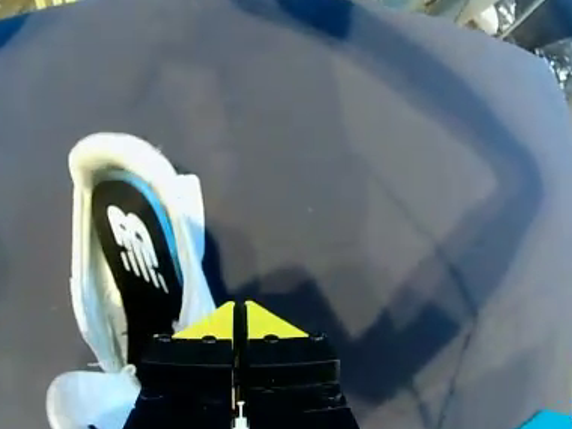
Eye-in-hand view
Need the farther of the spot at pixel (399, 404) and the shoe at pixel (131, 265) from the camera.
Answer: the spot at pixel (399, 404)
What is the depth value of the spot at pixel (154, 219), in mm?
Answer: 171 mm
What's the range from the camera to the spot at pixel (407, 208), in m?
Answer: 0.311 m
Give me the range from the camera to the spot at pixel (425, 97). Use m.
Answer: 0.344 m
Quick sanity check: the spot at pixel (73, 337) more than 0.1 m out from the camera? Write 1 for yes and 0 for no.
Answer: 1
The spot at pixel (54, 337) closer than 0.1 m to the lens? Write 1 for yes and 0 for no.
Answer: 0
